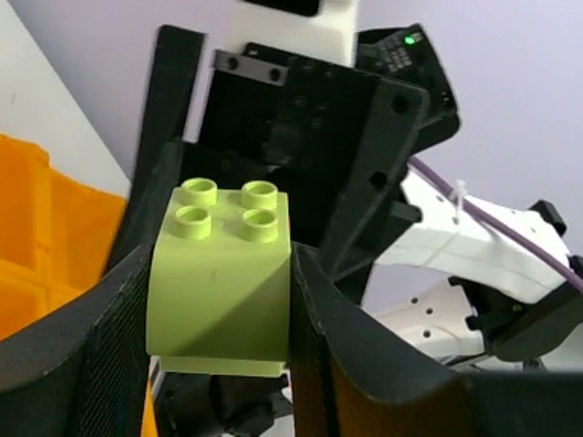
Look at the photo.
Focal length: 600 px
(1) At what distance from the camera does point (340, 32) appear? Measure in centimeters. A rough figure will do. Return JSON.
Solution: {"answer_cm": 27}
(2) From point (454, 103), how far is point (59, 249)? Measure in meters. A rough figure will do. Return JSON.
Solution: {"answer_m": 0.41}
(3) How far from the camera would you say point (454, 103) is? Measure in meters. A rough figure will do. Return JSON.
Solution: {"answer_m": 0.34}
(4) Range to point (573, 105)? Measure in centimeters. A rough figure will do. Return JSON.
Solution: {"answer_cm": 75}
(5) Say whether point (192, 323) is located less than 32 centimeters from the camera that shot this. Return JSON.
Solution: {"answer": true}
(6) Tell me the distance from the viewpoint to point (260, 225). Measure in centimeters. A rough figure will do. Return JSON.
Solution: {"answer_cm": 13}
